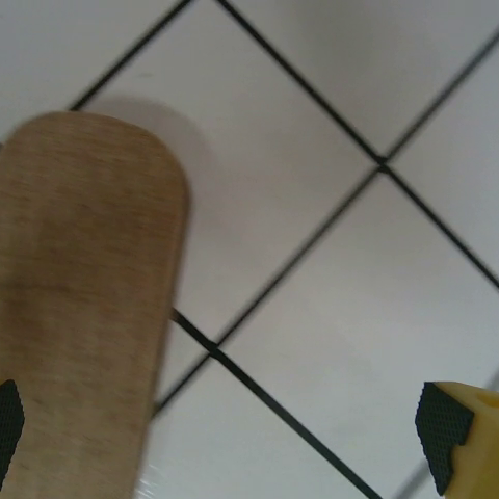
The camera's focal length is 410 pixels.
To bring the tool in line with the rounded wooden block located at (70, 301), nudge it left.
In the tool frame, the up-or-down offset from the tool line to the rounded wooden block located at (70, 301) is 0.004 m up.
Looking down the gripper's axis, the fingertips are behind the rounded wooden block located at (70, 301) by 0.035 m.
